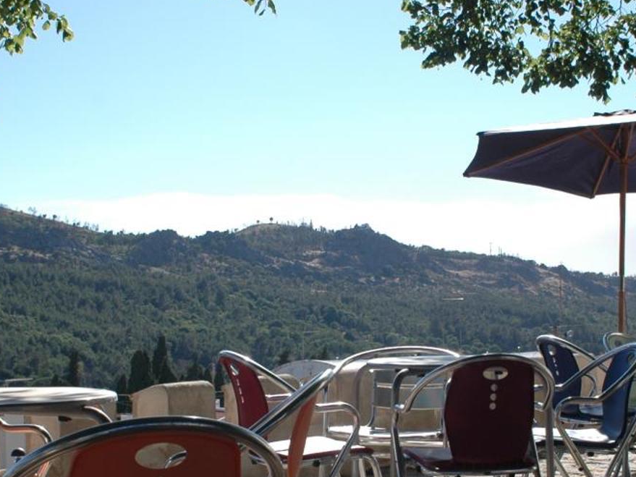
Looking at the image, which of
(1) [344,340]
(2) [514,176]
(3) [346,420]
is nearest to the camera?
(3) [346,420]

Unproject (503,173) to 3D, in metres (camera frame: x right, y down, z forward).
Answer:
(1.44, -0.50, 8.58)

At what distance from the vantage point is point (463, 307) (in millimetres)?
46768

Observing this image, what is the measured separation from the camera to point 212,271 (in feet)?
173

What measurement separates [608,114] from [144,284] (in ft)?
143

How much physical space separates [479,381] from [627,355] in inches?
54.7

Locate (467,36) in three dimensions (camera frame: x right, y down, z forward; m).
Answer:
(1.15, -1.55, 8.53)

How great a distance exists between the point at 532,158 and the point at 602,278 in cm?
4547

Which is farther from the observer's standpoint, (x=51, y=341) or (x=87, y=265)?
(x=87, y=265)

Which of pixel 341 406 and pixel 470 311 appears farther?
pixel 470 311

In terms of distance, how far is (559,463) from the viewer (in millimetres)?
4577

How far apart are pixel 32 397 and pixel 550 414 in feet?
6.45

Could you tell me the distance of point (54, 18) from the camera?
8055 mm

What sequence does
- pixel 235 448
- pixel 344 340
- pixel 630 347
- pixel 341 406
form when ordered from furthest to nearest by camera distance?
pixel 344 340, pixel 630 347, pixel 341 406, pixel 235 448

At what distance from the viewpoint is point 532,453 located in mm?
3964

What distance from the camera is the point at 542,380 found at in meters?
3.96

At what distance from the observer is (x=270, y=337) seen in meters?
41.0

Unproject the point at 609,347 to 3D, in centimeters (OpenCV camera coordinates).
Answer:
(202, 76, 756)

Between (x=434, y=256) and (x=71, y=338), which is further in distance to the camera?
(x=434, y=256)

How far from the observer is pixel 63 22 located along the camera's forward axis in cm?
807

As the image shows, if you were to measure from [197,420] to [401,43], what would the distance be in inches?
280

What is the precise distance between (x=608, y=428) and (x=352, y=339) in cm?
3660

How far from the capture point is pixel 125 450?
186cm
